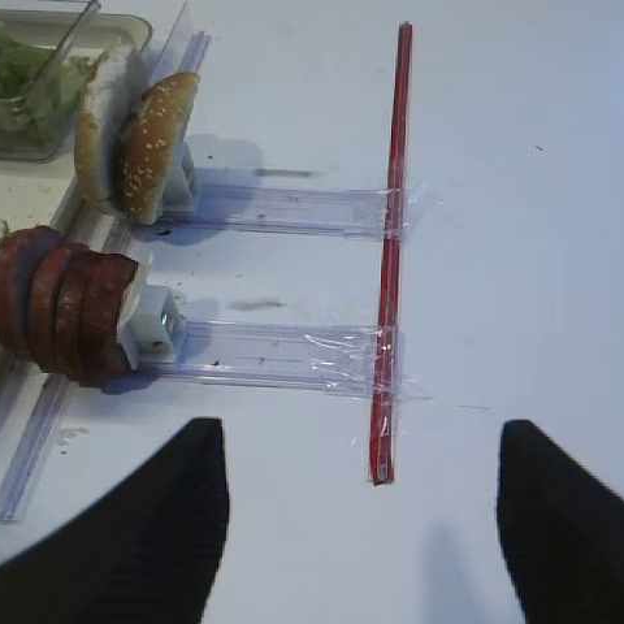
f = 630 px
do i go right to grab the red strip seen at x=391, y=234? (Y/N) Y.
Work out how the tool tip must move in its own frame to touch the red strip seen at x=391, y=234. 1.9 cm right / 3.7 cm down / 28.1 cm forward.
